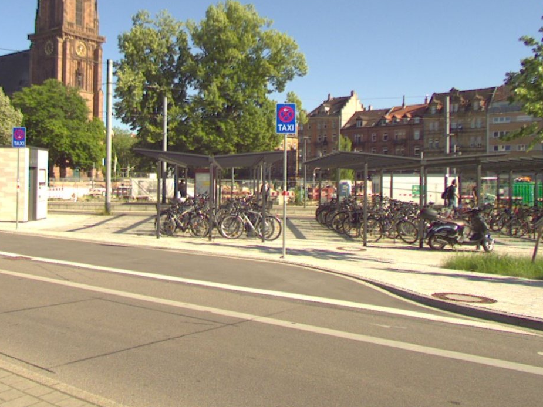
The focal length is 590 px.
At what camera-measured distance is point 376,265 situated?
495 inches

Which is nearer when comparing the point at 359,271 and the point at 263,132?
the point at 359,271

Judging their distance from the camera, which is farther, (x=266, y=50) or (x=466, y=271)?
(x=266, y=50)

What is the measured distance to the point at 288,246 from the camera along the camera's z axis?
16.6 meters

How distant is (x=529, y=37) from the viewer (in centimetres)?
1252

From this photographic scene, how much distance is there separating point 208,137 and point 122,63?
46.9 feet

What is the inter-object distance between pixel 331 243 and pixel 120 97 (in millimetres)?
50042

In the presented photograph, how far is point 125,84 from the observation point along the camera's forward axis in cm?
5833

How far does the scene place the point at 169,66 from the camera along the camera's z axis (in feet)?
224

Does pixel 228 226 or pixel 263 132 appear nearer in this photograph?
pixel 228 226

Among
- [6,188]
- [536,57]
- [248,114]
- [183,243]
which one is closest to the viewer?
[536,57]

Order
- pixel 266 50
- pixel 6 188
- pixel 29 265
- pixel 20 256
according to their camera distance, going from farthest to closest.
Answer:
1. pixel 266 50
2. pixel 6 188
3. pixel 20 256
4. pixel 29 265

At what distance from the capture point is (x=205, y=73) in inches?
2310

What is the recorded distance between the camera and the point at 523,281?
11.0 metres

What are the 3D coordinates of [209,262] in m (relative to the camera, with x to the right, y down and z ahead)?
(-1.26, 1.15, 11.76)

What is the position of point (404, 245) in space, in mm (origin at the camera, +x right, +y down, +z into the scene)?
(3644, 1131, 17578)

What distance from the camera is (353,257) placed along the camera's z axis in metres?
14.2

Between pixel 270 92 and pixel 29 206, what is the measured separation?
42.5 metres

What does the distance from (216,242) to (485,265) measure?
7024mm

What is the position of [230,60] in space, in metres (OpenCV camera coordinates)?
(-4.36, -14.71, 61.39)

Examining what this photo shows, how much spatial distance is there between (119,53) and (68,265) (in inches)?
2055

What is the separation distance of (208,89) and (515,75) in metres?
46.4

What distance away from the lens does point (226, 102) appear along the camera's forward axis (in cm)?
5940
